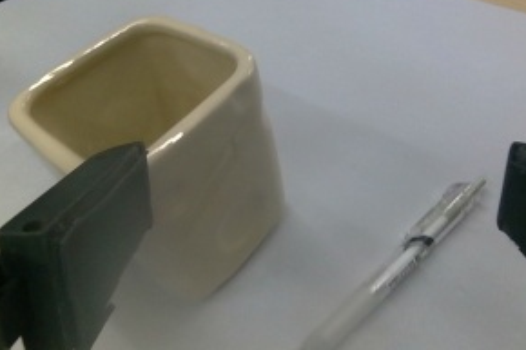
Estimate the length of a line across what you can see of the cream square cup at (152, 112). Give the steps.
True size ≈ 12.3 cm
Opposite edges: (92, 47), (265, 235)
Apparent size = √((265 − 92)² + (235 − 47)²) = 255 px
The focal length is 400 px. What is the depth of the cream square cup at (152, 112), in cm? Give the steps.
Depth = focal length × true size / apparent size = 400 × 12.3 / 255 = 19.3 cm
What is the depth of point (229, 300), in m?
0.199
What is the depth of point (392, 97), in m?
0.283
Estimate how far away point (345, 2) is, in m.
0.376
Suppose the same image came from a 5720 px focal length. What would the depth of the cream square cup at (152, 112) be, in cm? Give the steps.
Depth = focal length × true size / apparent size = 5720 × 12.3 / 255 = 275.9 cm
